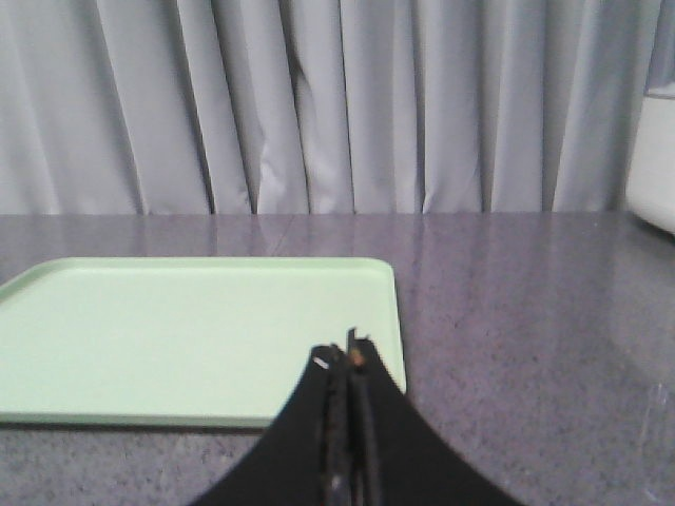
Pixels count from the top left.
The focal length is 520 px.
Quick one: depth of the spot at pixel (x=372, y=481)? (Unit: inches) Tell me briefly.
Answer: It's roughly 2.6 inches from the lens.
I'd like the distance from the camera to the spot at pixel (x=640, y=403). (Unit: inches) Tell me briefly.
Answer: 12.8 inches or so.
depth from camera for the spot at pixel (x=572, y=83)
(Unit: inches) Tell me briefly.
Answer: 27.1 inches, roughly.
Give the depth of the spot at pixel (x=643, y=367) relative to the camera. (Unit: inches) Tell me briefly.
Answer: Around 14.3 inches.
